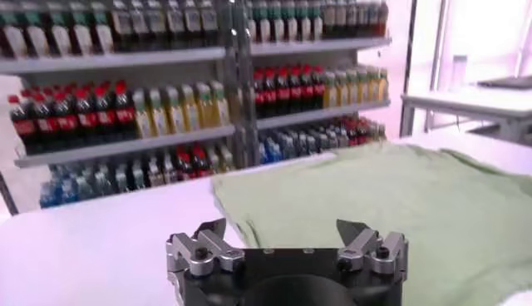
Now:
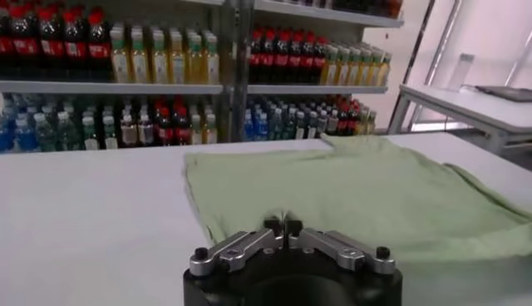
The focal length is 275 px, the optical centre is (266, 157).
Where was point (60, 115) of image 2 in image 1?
[97, 175]
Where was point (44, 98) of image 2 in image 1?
[82, 164]
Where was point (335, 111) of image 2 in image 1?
[344, 131]
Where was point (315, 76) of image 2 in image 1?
[318, 103]
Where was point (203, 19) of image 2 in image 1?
[209, 72]
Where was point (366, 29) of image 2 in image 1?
[358, 52]
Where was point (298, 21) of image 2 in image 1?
[293, 57]
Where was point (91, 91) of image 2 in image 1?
[121, 150]
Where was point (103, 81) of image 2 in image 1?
[131, 140]
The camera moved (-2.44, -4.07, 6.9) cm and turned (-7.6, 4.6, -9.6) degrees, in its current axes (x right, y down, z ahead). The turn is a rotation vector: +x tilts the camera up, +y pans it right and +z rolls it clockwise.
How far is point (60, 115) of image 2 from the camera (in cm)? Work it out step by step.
Match in image 1: (97, 175)
Lens distortion: small
With the camera's turn undone = (97, 175) rotated by (7.6, -4.6, 9.6) degrees = (66, 106)
Shift in y = 106 - 115 = -9 px, too small to triangulate
Depth by eye ≈ 105.3 cm
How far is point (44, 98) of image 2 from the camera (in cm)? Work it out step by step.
Match in image 1: (82, 164)
Lens distortion: small
With the camera's turn undone = (82, 164) rotated by (7.6, -4.6, 9.6) degrees = (50, 92)
Shift in x = 50 - 44 = 6 px, too small to triangulate
Depth by eye ≈ 117.1 cm
